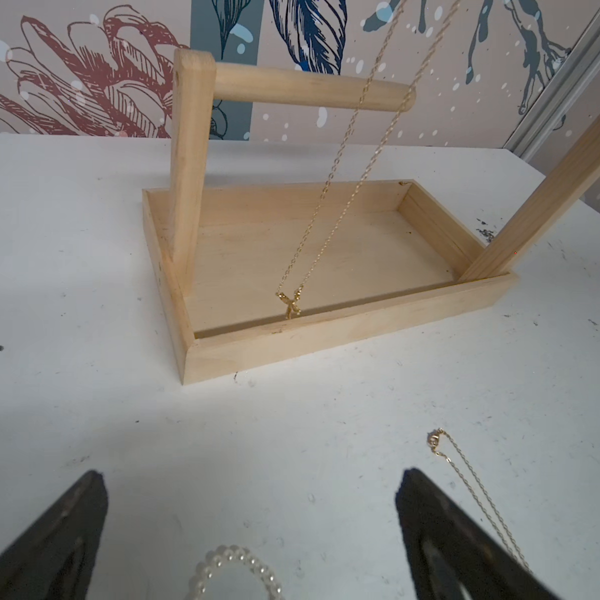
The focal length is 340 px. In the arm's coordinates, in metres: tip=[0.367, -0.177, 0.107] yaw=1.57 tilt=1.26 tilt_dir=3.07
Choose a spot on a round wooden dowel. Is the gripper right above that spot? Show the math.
Round wooden dowel: at (308, 94)
Where the gripper would land: (211, 552)
Offset right in the image ≈ 0.021 m
Offset up in the image ≈ 0.162 m
Image right, in the arm's axes = (cos(yaw), sin(yaw)) = (cos(1.57), sin(1.57)) = (0.001, 1.000)
Image up, in the arm's axes = (-sin(yaw), cos(yaw)) = (-1.000, 0.001)
Move = offset right · image right + offset up · image up = 0.021 · (0.001, 1.000) + 0.162 · (-1.000, 0.001) = (-0.162, 0.021) m
Target = tip + move = (0.367, -0.177) + (-0.162, 0.021) = (0.205, -0.156) m
Length of the move = √((-0.162)² + 0.021²) = 0.163 m
Lined up (within 0.02 m)? 0.163 ≥ 0.02, so no
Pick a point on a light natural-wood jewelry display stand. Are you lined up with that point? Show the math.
Light natural-wood jewelry display stand: at (344, 328)
Where the gripper would land: (211, 552)
Offset right in the image ≈ 0.082 m
Offset up in the image ≈ 0.120 m
Image right, in the arm's axes = (cos(yaw), sin(yaw)) = (cos(1.57), sin(1.57)) = (0.001, 1.000)
Image up, in the arm's axes = (-sin(yaw), cos(yaw)) = (-1.000, 0.001)
Move = offset right · image right + offset up · image up = 0.082 · (0.001, 1.000) + 0.120 · (-1.000, 0.001) = (-0.120, 0.082) m
Target = tip + move = (0.367, -0.177) + (-0.120, 0.082) = (0.247, -0.095) m
Length of the move = √((-0.120)² + 0.082²) = 0.145 m
Lined up (within 0.02 m)? 0.145 ≥ 0.02, so no
